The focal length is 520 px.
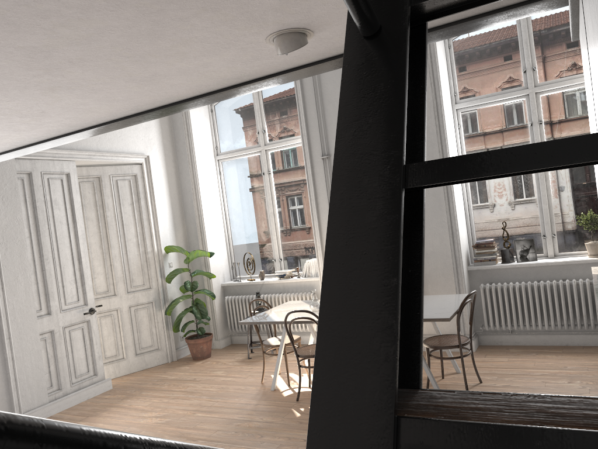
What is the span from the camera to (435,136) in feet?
19.6

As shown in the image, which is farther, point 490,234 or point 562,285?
point 490,234

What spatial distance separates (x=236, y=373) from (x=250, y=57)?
16.1 feet

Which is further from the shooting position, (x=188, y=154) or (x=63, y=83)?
(x=188, y=154)

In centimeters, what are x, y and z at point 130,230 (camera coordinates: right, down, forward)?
(-231, 2, 709)

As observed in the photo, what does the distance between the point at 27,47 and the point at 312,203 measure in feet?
17.1

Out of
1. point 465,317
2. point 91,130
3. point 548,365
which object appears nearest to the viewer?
point 91,130

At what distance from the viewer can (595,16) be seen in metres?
0.91

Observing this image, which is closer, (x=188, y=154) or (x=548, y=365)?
(x=548, y=365)

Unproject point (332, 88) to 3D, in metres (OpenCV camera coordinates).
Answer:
(0.42, -1.77, 6.55)

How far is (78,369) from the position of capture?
6049mm

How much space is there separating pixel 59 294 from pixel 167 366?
1857 mm

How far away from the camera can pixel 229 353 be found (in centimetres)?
733

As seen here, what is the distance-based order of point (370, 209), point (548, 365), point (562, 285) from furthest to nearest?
point (562, 285) > point (548, 365) > point (370, 209)

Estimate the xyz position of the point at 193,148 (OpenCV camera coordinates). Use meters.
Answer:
(-1.56, -1.19, 7.67)

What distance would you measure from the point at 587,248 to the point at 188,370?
4964mm

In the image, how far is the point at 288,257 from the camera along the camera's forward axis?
7.64 metres

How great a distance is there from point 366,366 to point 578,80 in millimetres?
6262

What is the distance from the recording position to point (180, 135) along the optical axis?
7771 millimetres

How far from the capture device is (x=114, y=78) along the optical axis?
216 cm

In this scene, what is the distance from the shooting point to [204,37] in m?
1.83

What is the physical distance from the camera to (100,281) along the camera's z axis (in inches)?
268

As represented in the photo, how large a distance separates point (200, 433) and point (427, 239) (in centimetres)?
330
